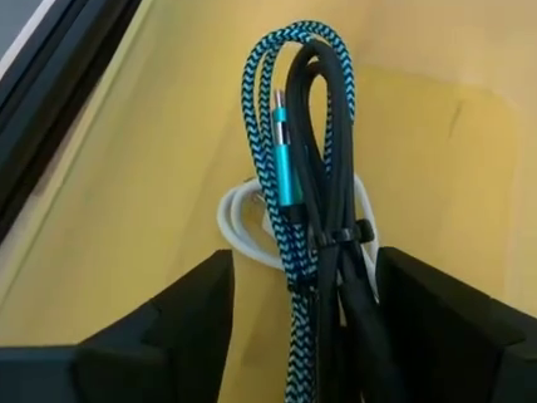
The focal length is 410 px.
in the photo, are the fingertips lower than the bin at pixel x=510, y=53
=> yes
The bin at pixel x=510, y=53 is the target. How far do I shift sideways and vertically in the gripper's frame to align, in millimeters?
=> right 87 / up 54
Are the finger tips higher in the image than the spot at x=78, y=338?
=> yes
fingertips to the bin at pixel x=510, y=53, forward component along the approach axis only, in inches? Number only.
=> 3
